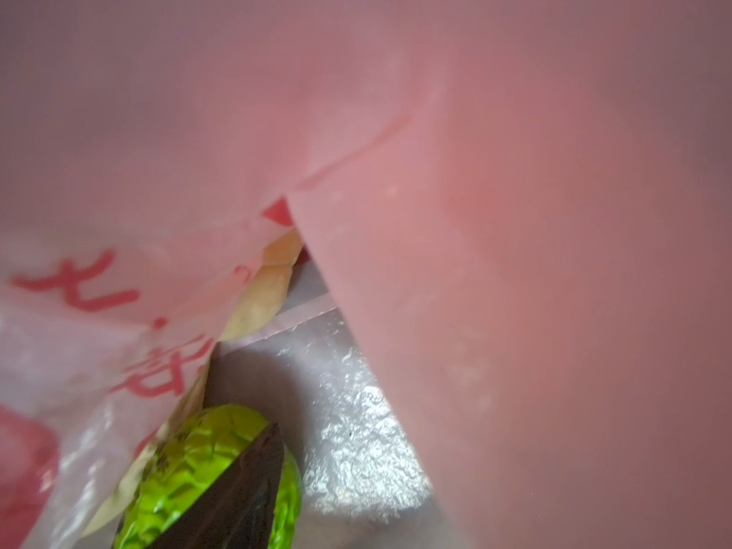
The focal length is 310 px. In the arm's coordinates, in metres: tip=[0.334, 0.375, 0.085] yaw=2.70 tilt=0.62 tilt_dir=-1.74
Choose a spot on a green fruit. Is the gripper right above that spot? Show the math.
Green fruit: at (213, 437)
Spot straight below the gripper: (417, 388)
Error right in the picture: about -0.086 m
Error up in the picture: about -0.014 m
Picture right, in the arm's axes = (cos(yaw), sin(yaw)) = (cos(2.70), sin(2.70)) = (-0.904, 0.427)
Picture up, in the arm's axes = (-sin(yaw), cos(yaw)) = (-0.427, -0.904)
Move = error right * picture right + error up * picture up = -0.086 * (-0.904, 0.427) + (-0.014) * (-0.427, -0.904) = (0.084, -0.024) m
Target = tip + move = (0.334, 0.375) + (0.084, -0.024) = (0.418, 0.351) m
Length of the move = sqrt(0.084^2 + (-0.024)^2) = 0.087 m
Lined up (within 0.02 m)? 0.087 >= 0.02, so no
